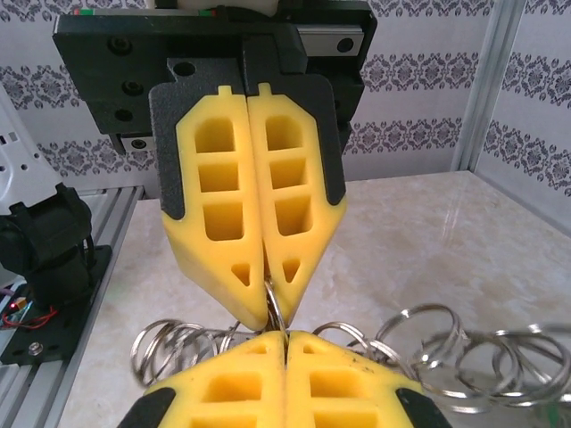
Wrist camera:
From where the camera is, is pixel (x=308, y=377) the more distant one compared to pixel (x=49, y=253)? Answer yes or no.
No.
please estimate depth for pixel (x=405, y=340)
39.1 cm.
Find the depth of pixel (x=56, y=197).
38.0 cm.
